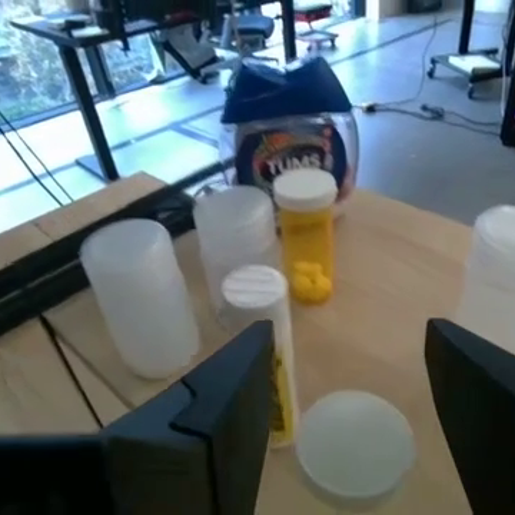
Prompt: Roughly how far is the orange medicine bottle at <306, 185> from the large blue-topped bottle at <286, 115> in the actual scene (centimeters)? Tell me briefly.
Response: Roughly 5.6 centimeters in a straight line.

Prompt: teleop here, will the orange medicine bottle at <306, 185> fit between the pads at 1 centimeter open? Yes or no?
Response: no

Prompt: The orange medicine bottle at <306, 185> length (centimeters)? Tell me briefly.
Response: around 6.4 centimeters

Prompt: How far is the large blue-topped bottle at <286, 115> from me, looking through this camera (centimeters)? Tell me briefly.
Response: Close to 23.5 centimeters.

